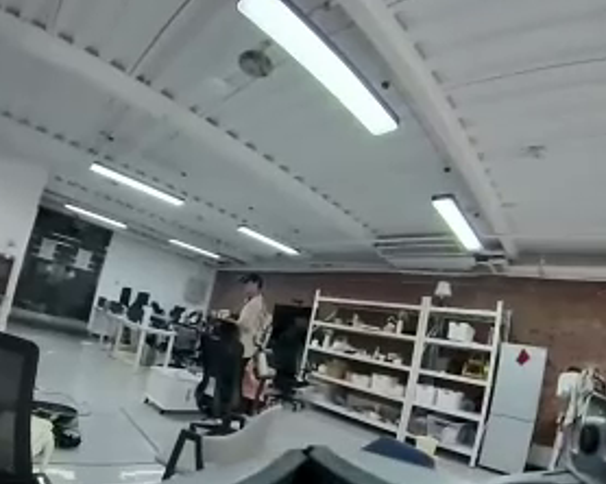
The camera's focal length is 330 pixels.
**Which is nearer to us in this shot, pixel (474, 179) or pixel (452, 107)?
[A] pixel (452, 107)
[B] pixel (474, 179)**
A

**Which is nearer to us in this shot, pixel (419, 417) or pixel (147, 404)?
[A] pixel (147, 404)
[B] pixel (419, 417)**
A

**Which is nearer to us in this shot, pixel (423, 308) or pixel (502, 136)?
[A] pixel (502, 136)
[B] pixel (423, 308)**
A

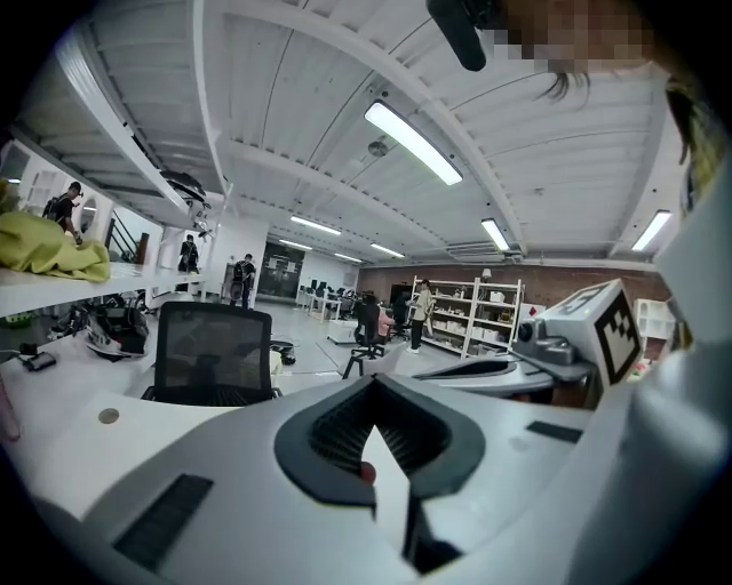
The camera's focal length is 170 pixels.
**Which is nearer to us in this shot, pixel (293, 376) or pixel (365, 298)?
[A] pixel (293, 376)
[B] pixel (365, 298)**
A

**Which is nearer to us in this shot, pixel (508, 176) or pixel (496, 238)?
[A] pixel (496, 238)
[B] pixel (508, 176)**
B

